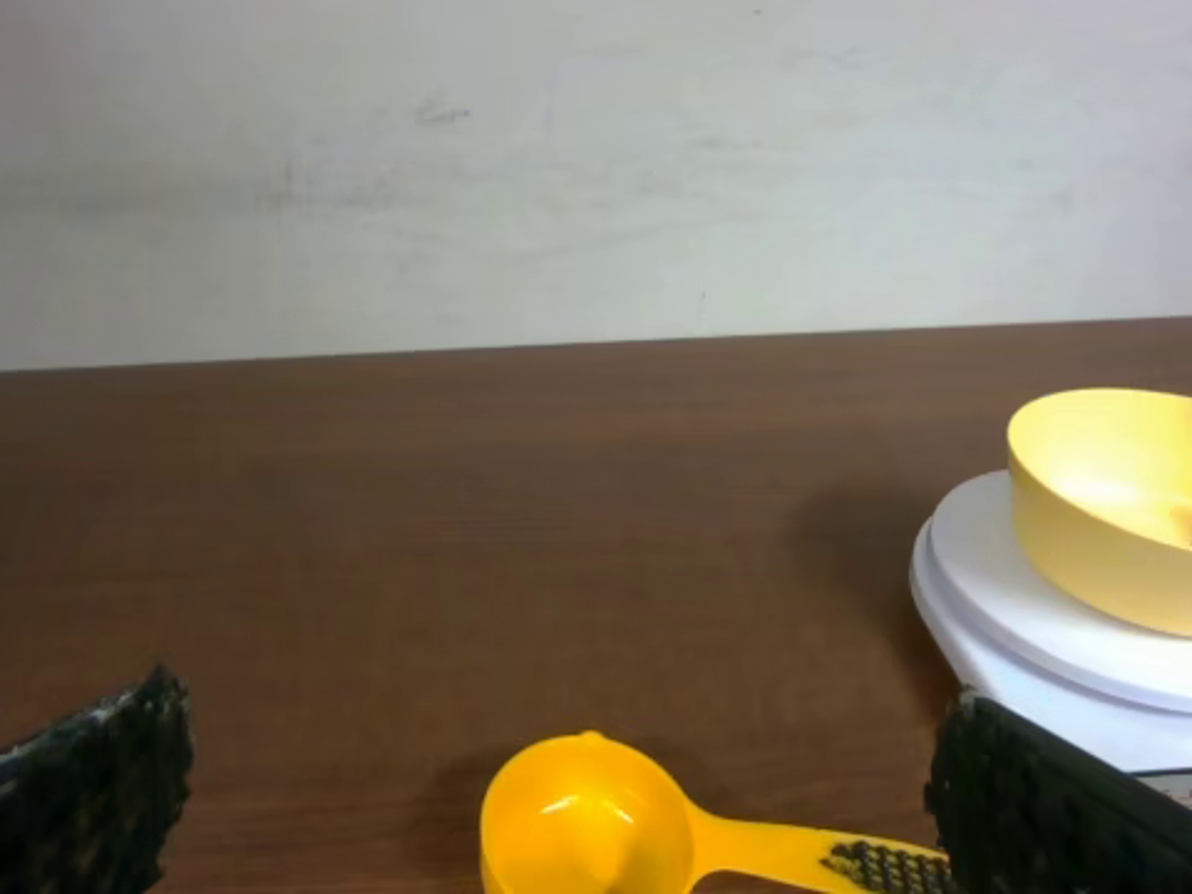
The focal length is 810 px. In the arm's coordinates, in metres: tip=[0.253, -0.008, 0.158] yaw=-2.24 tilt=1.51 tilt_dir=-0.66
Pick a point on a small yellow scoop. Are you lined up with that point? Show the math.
Small yellow scoop: at (592, 823)
Where the gripper would land if lowered vertically: below the picture
Gap right in the picture: about -0.001 m
Gap up in the picture: about 0.098 m
Picture right, in the arm's axes = (cos(yaw), sin(yaw)) = (cos(-2.24), sin(-2.24)) = (-0.620, -0.784)
Picture up, in the arm's axes = (-sin(yaw), cos(yaw)) = (0.784, -0.620)
Move = gap right * picture right + gap up * picture up = -0.001 * (-0.620, -0.784) + 0.098 * (0.784, -0.620) = (0.077, -0.060) m
New position = tip + move = (0.253, -0.008) + (0.077, -0.060) = (0.330, -0.068) m
Distance to move = sqrt(0.077^2 + (-0.060)^2) = 0.098 m
Lined up (within 0.02 m)? 0.098 >= 0.02, so no
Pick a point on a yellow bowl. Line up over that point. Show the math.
Yellow bowl: at (1188, 505)
Where the gripper would land if lowered vertically: below the picture
Gap right in the picture: about 0.256 m
Gap up in the picture: about 0.221 m
Picture right, in the arm's axes = (cos(yaw), sin(yaw)) = (cos(-2.24), sin(-2.24)) = (-0.620, -0.784)
Picture up, in the arm's axes = (-sin(yaw), cos(yaw)) = (0.784, -0.620)
Move = gap right * picture right + gap up * picture up = 0.256 * (-0.620, -0.784) + 0.221 * (0.784, -0.620) = (0.015, -0.338) m
New position = tip + move = (0.253, -0.008) + (0.015, -0.338) = (0.268, -0.346) m
Distance to move = sqrt(0.015^2 + (-0.338)^2) = 0.338 m
Lined up before moving (within 0.02 m)? 0.338 >= 0.02, so no
